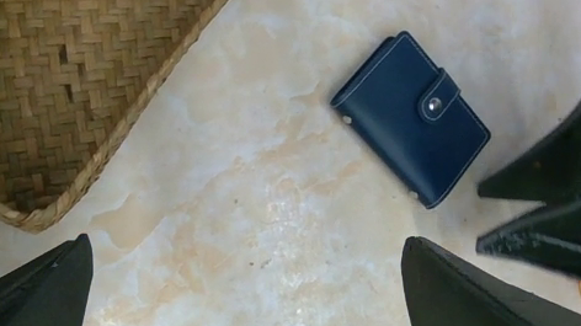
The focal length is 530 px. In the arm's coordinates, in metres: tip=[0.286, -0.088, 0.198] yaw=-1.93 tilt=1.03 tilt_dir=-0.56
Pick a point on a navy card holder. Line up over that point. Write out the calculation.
Navy card holder: at (400, 105)
Going straight down, the gripper lands at: (151, 250)
Gap right in the picture ≈ 0.165 m
Gap up in the picture ≈ 0.098 m
Picture right, in the arm's axes = (cos(yaw), sin(yaw)) = (cos(-1.93), sin(-1.93)) = (-0.352, -0.936)
Picture up, in the arm's axes = (-sin(yaw), cos(yaw)) = (0.936, -0.352)
Move = gap right * picture right + gap up * picture up = 0.165 * (-0.352, -0.936) + 0.098 * (0.936, -0.352) = (0.034, -0.189) m
Goal = tip + move = (0.286, -0.088) + (0.034, -0.189) = (0.320, -0.277) m
Distance to move = sqrt(0.034^2 + (-0.189)^2) = 0.192 m
Lined up already (within 0.02 m)? 0.192 >= 0.02, so no
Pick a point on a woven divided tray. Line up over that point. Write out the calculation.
Woven divided tray: at (6, 84)
Going straight down, the gripper lands at: (151, 250)
Gap right in the picture ≈ -0.084 m
Gap up in the picture ≈ 0.093 m
Picture right, in the arm's axes = (cos(yaw), sin(yaw)) = (cos(-1.93), sin(-1.93)) = (-0.352, -0.936)
Picture up, in the arm's axes = (-sin(yaw), cos(yaw)) = (0.936, -0.352)
Move = gap right * picture right + gap up * picture up = -0.084 * (-0.352, -0.936) + 0.093 * (0.936, -0.352) = (0.117, 0.046) m
Goal = tip + move = (0.286, -0.088) + (0.117, 0.046) = (0.403, -0.042) m
Distance to move = sqrt(0.117^2 + 0.046^2) = 0.126 m
Lined up already (within 0.02 m)? 0.126 >= 0.02, so no
